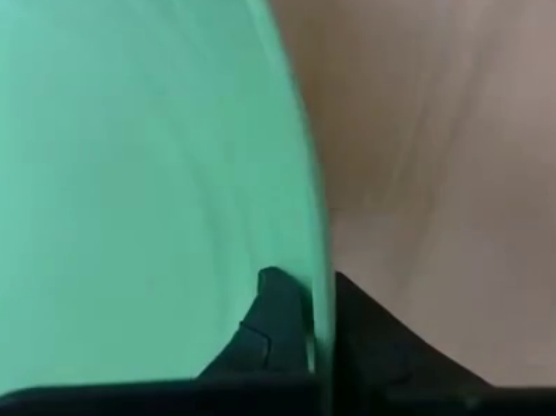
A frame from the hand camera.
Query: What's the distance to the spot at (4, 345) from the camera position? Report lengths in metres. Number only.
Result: 0.16
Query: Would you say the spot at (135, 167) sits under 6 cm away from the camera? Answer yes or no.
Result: No.
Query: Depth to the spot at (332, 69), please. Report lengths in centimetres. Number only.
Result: 12
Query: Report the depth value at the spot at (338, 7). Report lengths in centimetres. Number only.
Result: 12
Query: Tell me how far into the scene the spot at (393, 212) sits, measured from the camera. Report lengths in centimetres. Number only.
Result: 13
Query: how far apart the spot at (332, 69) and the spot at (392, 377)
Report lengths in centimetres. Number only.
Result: 9
